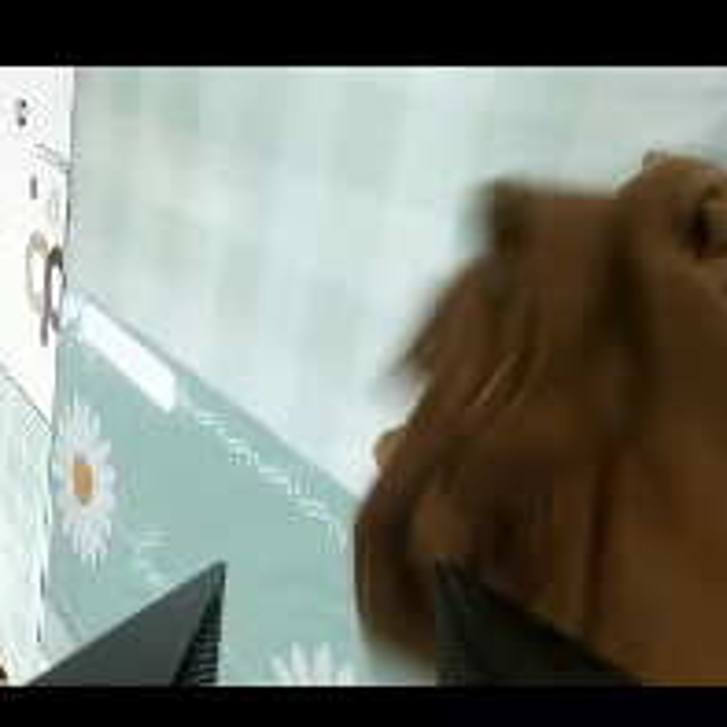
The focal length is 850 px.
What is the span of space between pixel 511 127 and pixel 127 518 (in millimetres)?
376

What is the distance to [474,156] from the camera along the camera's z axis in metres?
0.276

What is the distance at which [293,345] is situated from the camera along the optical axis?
368 millimetres

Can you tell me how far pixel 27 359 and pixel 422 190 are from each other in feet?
1.626

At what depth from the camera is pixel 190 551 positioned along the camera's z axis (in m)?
0.462

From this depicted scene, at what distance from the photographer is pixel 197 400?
44.4cm

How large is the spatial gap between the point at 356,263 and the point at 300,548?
0.425 ft

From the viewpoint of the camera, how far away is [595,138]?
9.43 inches

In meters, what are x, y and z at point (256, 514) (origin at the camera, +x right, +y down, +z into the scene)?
(-0.051, 0.073, 0.400)

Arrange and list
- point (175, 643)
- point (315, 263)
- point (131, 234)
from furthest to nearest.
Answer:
point (131, 234) > point (315, 263) > point (175, 643)

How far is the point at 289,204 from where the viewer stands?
14.25 inches

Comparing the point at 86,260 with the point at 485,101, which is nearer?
the point at 485,101

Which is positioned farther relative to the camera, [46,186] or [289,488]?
[46,186]

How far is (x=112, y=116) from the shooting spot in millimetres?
506

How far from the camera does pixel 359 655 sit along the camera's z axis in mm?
344

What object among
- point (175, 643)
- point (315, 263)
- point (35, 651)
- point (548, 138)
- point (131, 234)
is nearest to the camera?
point (175, 643)

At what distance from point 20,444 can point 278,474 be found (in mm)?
431

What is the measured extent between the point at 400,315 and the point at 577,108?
3.85 inches

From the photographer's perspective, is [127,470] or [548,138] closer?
[548,138]

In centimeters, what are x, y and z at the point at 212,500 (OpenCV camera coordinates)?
(-7.9, 7.2, 43.7)

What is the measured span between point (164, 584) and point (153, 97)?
279mm

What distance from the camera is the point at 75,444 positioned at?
60.5 centimetres

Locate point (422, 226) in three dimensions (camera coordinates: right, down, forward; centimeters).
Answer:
(2.0, -4.7, 29.7)
